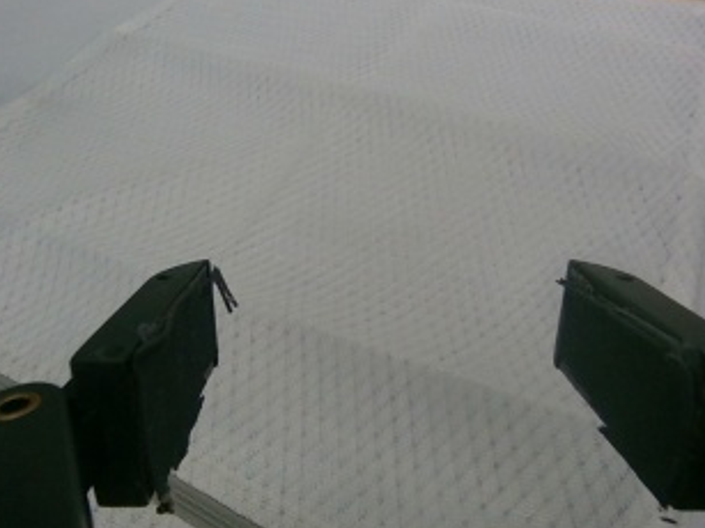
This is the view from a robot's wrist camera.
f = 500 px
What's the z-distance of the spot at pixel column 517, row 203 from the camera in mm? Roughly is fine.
~255 mm
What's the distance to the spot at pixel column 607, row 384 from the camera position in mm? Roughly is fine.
~83 mm
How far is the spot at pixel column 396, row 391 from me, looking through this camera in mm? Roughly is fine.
~195 mm
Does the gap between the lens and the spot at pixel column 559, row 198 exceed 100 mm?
yes
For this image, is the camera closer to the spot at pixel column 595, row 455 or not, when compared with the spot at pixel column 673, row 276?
yes
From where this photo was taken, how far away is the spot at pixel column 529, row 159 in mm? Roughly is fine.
~273 mm
